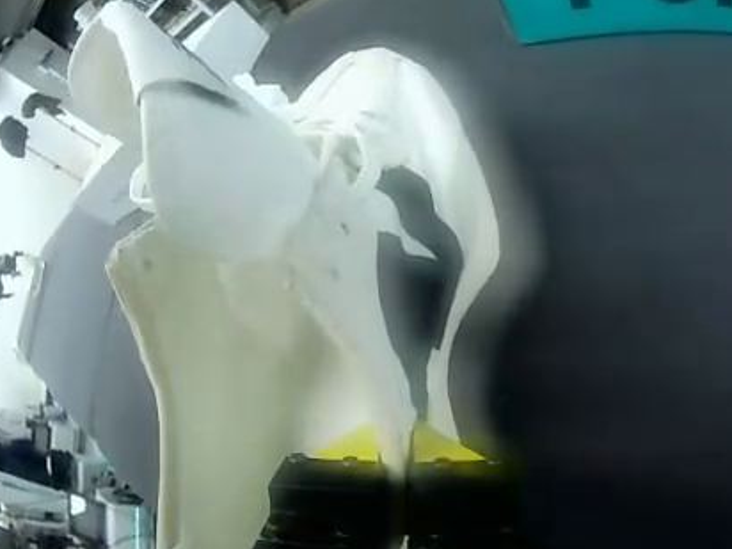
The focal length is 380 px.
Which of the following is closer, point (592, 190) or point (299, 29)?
point (592, 190)

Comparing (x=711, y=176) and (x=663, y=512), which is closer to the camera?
(x=663, y=512)

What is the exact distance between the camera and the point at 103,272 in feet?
1.85

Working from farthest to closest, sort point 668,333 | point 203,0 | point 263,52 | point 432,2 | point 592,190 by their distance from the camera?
1. point 203,0
2. point 263,52
3. point 432,2
4. point 592,190
5. point 668,333

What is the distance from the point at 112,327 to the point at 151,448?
0.767ft

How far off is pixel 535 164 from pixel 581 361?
112mm

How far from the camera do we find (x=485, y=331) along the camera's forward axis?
172 millimetres

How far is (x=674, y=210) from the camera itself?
13.6 centimetres

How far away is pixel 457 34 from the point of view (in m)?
0.27

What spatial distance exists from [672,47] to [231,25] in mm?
562

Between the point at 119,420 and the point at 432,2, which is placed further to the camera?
the point at 119,420

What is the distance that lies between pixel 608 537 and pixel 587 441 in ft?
0.16

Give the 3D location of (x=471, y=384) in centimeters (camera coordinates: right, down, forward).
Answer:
(4.9, 5.2, 16.7)

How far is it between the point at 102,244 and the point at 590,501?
84.9 centimetres

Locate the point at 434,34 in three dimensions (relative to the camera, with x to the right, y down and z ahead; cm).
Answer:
(5.7, -22.0, 28.8)

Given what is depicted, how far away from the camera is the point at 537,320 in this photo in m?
0.16

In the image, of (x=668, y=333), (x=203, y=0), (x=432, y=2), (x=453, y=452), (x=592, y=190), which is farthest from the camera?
(x=203, y=0)

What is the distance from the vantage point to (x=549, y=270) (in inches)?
6.49

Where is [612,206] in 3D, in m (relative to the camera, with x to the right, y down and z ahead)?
(0.122, -0.035, 0.156)

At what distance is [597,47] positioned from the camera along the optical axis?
191 millimetres

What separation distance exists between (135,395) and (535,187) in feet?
1.40

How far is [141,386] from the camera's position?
34.5cm

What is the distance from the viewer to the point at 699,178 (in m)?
0.13
